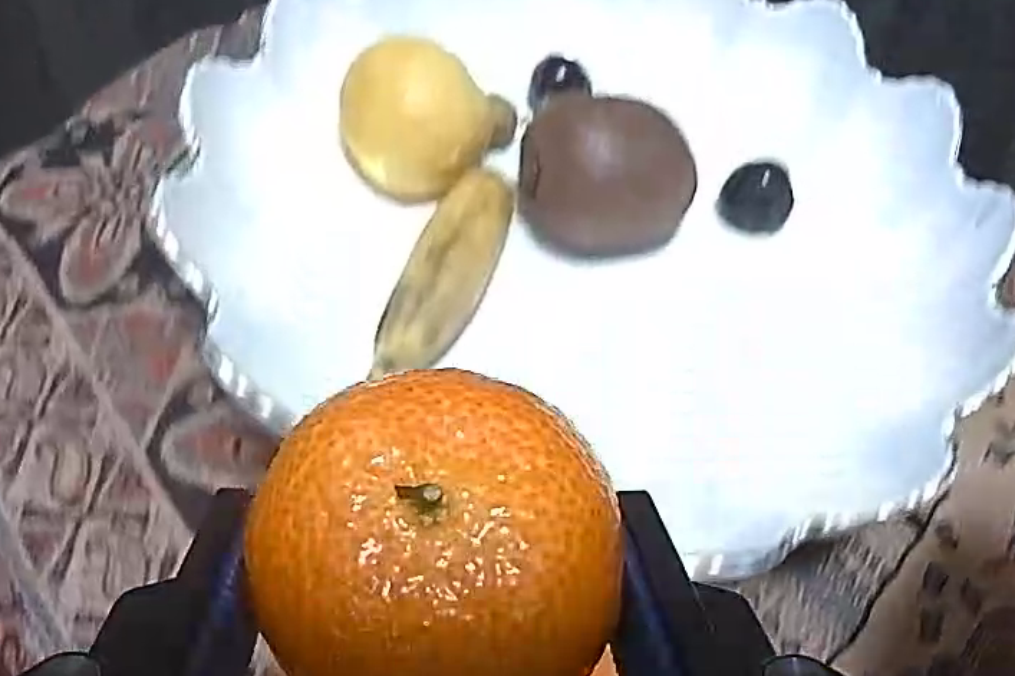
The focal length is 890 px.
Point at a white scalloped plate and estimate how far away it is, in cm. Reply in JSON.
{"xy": [800, 376], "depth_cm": 28.2}
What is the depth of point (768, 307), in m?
0.307
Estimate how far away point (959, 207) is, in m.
0.273
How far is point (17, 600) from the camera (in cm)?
23.2
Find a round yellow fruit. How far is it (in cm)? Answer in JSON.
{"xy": [411, 118], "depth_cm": 30.7}
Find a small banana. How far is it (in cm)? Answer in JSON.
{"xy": [442, 267], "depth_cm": 27.6}
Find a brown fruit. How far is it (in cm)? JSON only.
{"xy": [605, 172], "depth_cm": 29.3}
